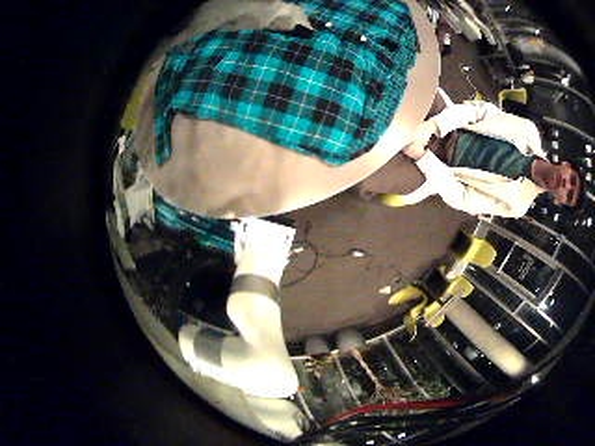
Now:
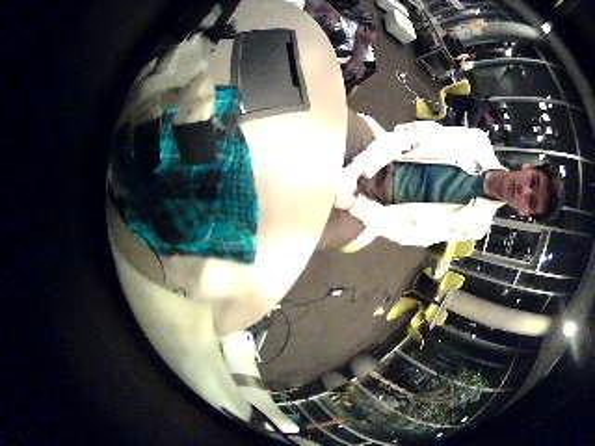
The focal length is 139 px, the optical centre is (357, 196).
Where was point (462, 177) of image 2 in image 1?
[515, 155]
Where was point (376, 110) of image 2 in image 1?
hidden
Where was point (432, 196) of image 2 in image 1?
[488, 165]
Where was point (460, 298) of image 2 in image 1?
[461, 307]
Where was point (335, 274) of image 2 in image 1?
[363, 234]
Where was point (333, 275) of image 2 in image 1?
[361, 235]
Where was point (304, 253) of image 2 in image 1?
[398, 144]
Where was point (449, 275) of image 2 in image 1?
[459, 280]
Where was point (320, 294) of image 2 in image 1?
[342, 250]
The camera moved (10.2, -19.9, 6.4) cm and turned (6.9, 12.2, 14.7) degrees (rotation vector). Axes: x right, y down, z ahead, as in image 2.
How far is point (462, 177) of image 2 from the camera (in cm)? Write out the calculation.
Same point in image 1: (515, 155)
Lens distortion: too large to triangulate
Depth by eye: about 43.3 cm
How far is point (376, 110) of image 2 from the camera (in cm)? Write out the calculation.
Same point in image 1: hidden, so can't triangulate
Depth by eye: about 131.2 cm
